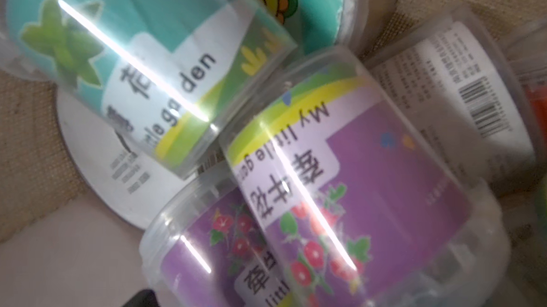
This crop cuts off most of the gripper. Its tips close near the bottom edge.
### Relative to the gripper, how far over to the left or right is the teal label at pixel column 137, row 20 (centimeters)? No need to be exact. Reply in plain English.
The left/right gap between the gripper fingers and the teal label at pixel column 137, row 20 measures 4 centimeters left.

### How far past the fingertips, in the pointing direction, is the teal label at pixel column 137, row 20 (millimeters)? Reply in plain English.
Ignoring sideways offset, the teal label at pixel column 137, row 20 is ahead of the fingertips along the approach axis by 18 millimeters.

